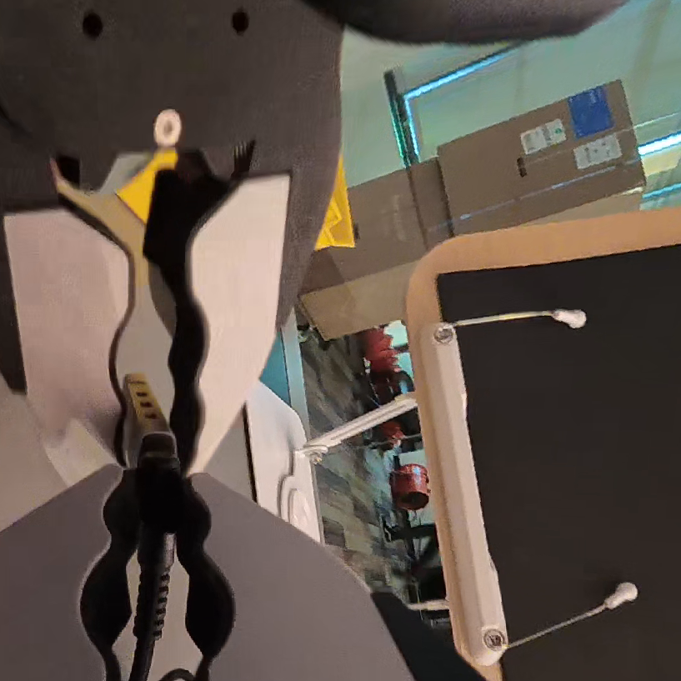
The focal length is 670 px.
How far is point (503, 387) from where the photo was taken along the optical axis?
0.472m

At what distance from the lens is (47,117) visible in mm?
128

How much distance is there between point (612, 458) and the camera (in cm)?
46.5

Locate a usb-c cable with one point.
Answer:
(152, 591)

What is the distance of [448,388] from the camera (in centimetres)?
44.9

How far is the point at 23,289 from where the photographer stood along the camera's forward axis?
0.454ft

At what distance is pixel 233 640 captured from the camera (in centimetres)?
7.9

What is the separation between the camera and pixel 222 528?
104 millimetres

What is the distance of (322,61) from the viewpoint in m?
0.163
